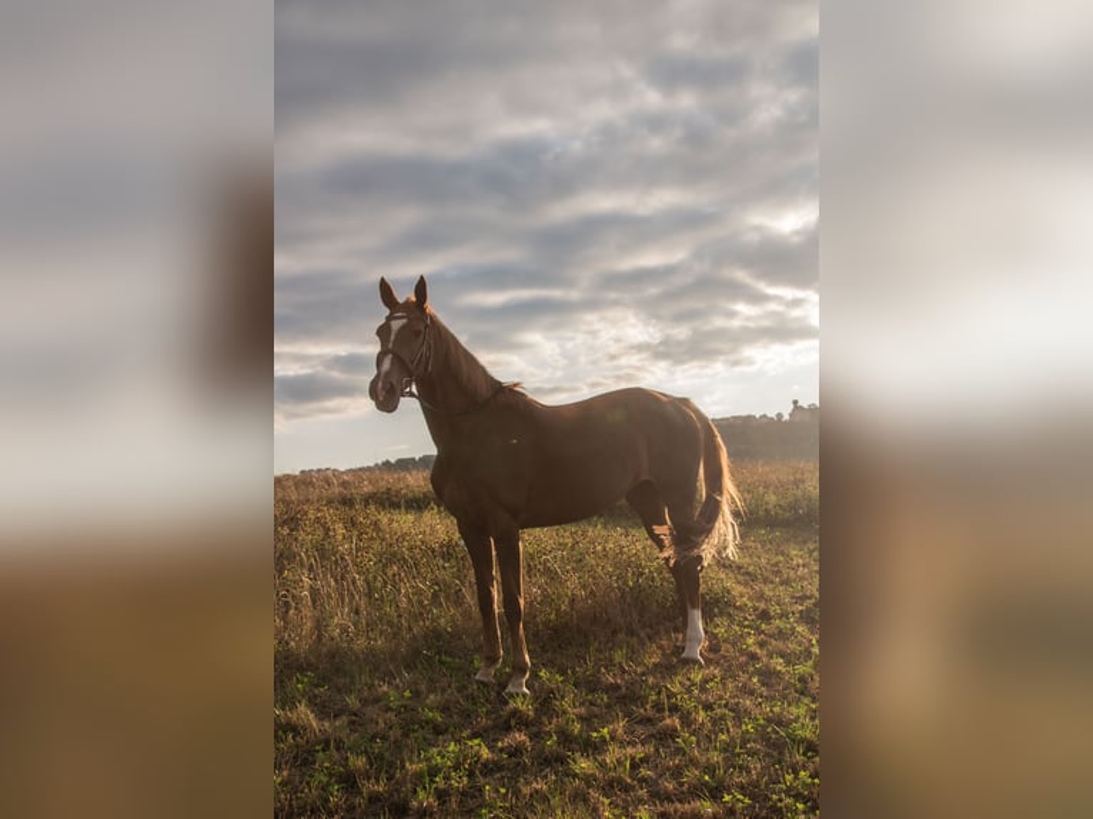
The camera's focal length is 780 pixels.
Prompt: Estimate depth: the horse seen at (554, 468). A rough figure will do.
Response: About 4.0 m

